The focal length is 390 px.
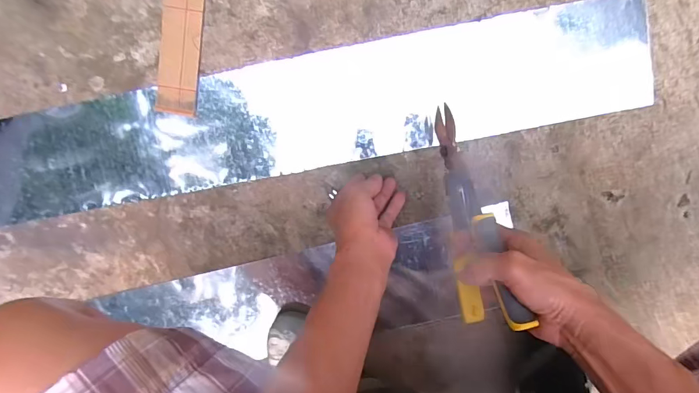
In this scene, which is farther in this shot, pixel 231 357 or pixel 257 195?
pixel 257 195

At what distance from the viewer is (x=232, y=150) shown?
1.703 feet

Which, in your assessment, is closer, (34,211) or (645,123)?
(645,123)

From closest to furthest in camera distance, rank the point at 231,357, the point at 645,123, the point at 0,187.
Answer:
the point at 231,357, the point at 645,123, the point at 0,187

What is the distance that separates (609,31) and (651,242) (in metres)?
0.281

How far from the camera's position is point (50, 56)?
0.504 metres

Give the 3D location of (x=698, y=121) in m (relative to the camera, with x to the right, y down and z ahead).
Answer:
(0.440, -0.094, 0.478)

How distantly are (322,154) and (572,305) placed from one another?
1.089ft

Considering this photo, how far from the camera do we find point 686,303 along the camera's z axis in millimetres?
523

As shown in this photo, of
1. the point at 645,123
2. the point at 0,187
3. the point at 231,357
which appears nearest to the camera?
the point at 231,357

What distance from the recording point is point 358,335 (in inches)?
12.83

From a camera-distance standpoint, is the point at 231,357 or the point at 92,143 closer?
the point at 231,357

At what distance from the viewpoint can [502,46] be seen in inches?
18.67

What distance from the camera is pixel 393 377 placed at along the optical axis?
0.543 meters

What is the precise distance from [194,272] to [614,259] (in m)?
0.579

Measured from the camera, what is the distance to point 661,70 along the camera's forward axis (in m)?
0.470

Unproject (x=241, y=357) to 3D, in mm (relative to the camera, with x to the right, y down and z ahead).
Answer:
(-89, 133, 326)

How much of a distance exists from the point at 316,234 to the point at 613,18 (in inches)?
18.18

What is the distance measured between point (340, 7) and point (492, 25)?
0.623ft

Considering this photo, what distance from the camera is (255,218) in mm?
535

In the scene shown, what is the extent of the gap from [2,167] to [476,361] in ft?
2.322

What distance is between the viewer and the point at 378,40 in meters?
0.485

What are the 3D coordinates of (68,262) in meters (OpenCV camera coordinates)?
(-0.400, 0.094, 0.559)
